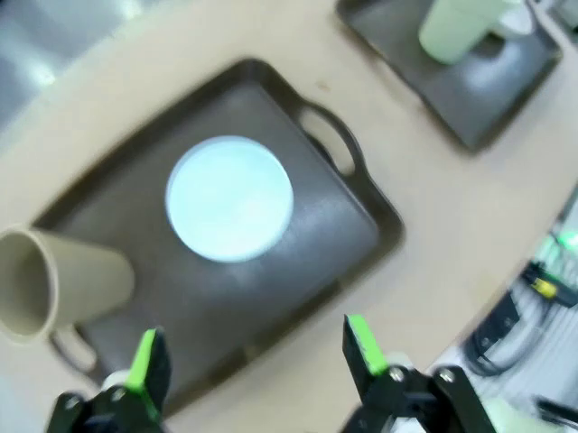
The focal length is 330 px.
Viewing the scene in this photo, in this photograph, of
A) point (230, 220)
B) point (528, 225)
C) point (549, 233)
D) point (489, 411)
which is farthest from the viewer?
point (549, 233)

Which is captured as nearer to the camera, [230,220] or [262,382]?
[230,220]

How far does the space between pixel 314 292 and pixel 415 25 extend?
0.393m

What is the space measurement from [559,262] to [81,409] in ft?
2.566

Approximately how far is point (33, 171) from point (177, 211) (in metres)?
0.249

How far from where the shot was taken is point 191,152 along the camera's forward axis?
353mm

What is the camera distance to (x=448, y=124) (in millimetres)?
362

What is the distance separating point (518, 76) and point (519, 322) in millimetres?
444

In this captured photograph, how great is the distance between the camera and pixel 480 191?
0.366m

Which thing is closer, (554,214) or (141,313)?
(141,313)

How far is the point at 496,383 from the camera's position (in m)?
0.487

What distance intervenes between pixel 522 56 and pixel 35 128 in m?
0.761

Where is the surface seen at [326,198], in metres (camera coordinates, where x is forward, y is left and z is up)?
(0.354, -0.048, 0.028)

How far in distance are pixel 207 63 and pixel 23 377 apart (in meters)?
0.497

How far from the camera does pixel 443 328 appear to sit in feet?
1.149

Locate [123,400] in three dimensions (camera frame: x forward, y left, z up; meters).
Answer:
(0.083, 0.049, -0.055)

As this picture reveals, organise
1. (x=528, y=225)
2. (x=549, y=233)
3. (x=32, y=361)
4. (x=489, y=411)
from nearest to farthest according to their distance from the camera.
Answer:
1. (x=32, y=361)
2. (x=528, y=225)
3. (x=489, y=411)
4. (x=549, y=233)

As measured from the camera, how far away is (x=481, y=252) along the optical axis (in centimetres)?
36.0

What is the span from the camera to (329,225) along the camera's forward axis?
1.153ft

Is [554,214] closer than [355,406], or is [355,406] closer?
[355,406]

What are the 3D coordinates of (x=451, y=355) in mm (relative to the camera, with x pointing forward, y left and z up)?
(486, -294, -230)

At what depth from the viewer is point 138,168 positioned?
0.350 metres

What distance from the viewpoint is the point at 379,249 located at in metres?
0.340
